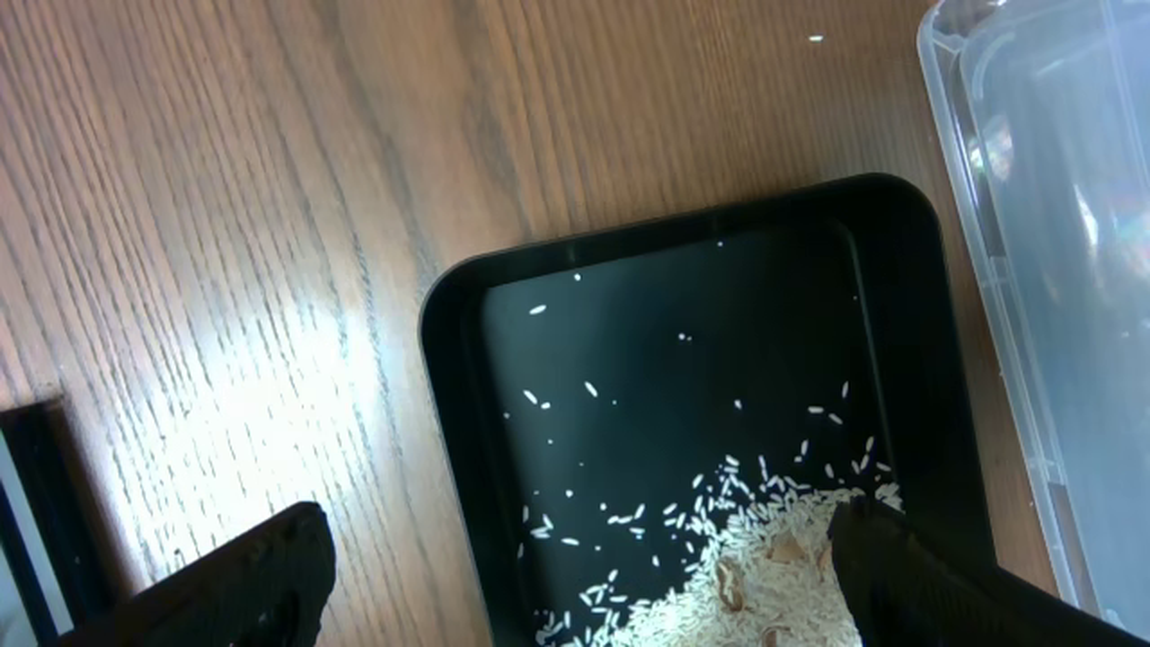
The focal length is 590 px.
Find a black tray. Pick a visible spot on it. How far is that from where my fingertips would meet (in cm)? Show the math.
Where the fingertips would meet: pixel (574, 531), depth ≈ 9.5 cm
Black tray: pixel (796, 279), depth ≈ 24.5 cm
Ahead = object depth - fingertip depth = 24.5 - 9.5 = 15.0 cm
Right of the fingertips ≈ 9.2 cm
Down from the fingertips ≈ -5.3 cm
Distance = √(ahead² + right² + down²) = √(15.0² + 9.2² + (-5.3)²) = 18.4 cm
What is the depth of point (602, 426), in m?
0.241
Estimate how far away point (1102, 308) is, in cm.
25.7
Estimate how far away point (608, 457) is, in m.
0.241
